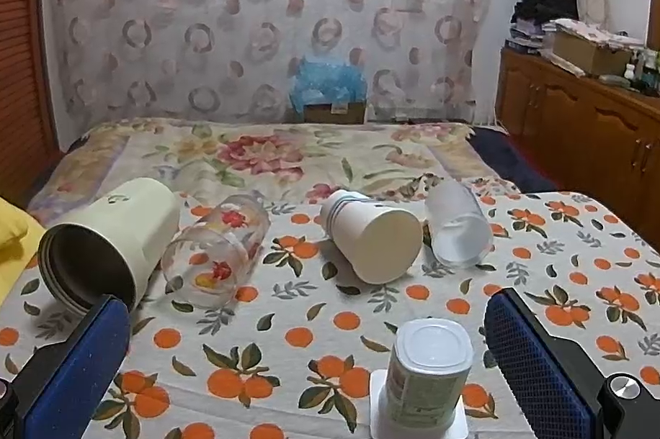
Viewing this photo on a small screen that starts at the top and scrolls down, which of the small green-and-white cup @ <428, 368> or the cream tumbler comes into view first?
1: the cream tumbler 2: the small green-and-white cup
1

If the robot grabbed the cream tumbler when it meant to grab the white paper cup @ <371, 232>, did it err to the right or left?
1: right 2: left
2

Would the white paper cup @ <371, 232> lead if the small green-and-white cup @ <428, 368> and the white paper cup @ <371, 232> got reeled in toward the camera together?
1: no 2: yes
1

If this photo were flipped top to bottom, would the cream tumbler appear to the left or right of the white paper cup @ <371, 232>?
1: right 2: left
2

Trimming the image from the top edge downward, which of the white paper cup @ <371, 232> or the small green-and-white cup @ <428, 368> stays visible longer?
1: the white paper cup 2: the small green-and-white cup
2

